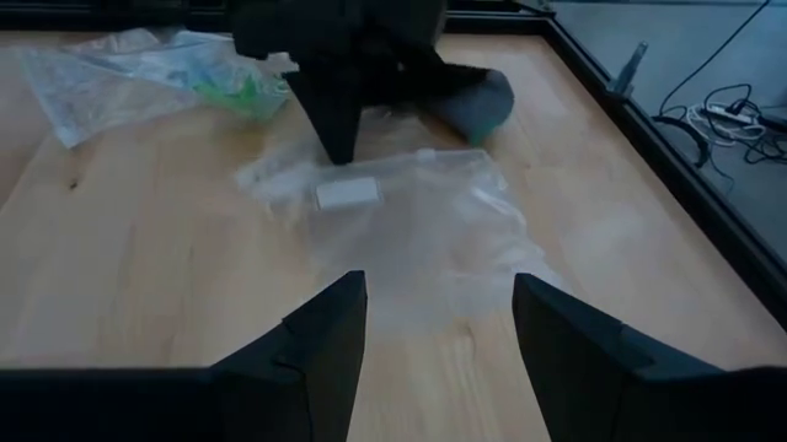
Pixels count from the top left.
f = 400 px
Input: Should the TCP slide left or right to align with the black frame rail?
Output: right
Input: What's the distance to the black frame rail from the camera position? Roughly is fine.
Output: 28 centimeters
